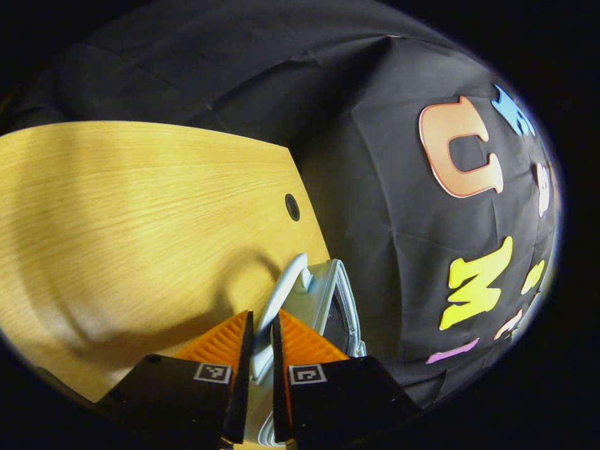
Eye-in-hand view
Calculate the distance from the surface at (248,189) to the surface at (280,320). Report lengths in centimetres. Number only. 15.7
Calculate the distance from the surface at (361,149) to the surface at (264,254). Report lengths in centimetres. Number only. 33.9
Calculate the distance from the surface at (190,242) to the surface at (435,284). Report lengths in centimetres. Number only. 56.8
